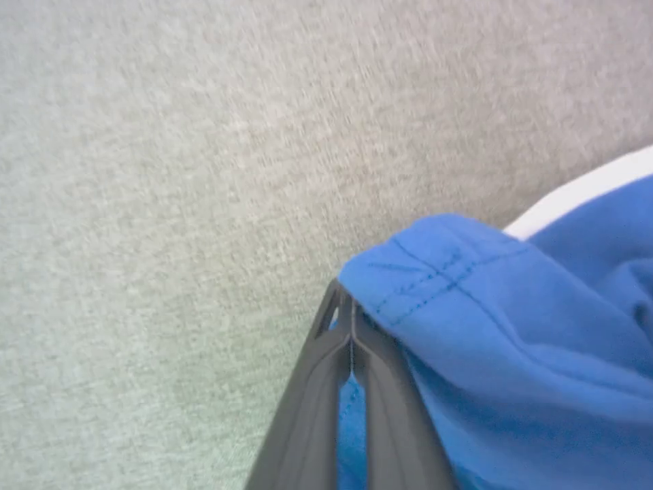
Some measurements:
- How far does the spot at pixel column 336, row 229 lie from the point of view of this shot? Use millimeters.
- It's roughly 115 millimeters from the lens.
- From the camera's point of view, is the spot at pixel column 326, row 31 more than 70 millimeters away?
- yes
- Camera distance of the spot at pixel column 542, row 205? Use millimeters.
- It's 95 millimeters away.
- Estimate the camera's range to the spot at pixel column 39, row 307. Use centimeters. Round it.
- About 13 centimeters from the camera.
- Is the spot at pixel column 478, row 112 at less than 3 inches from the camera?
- no
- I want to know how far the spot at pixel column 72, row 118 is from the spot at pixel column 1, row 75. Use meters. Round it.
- Roughly 0.05 meters in a straight line.
